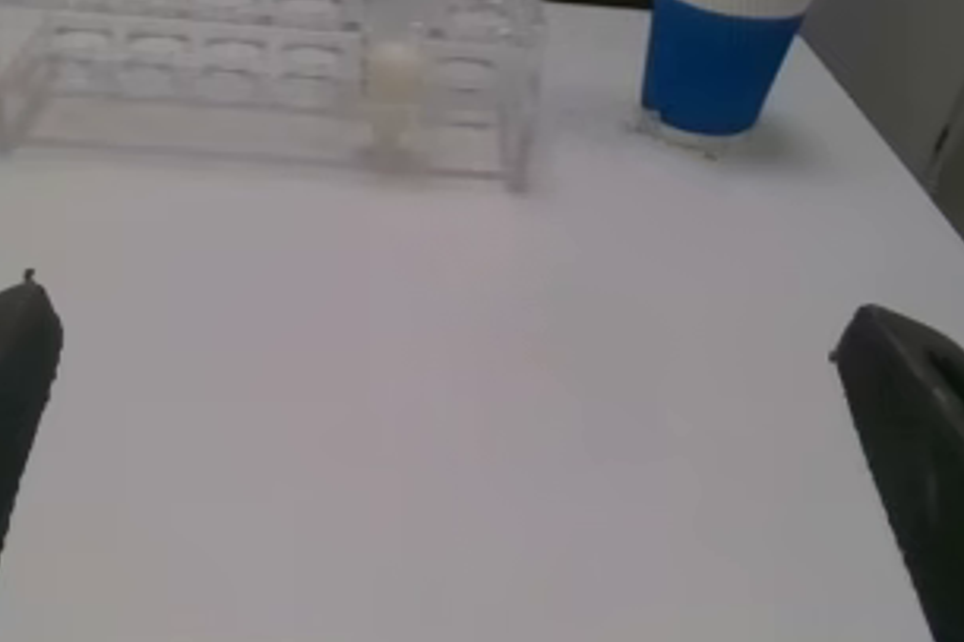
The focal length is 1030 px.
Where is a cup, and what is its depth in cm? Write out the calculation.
Location: (731, 4)
Edge pixels: (652, 25), (789, 44)
Apparent span = sqrt((789 - 652)^2 + (44 - 25)^2) = 138 px
True span ≈ 6.3 cm
Depth = focal length * true span / apparent span = 1030 * 6.3 / 138 = 47.0 cm
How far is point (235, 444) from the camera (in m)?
0.32
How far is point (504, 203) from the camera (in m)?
0.45
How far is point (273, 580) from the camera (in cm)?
28.2
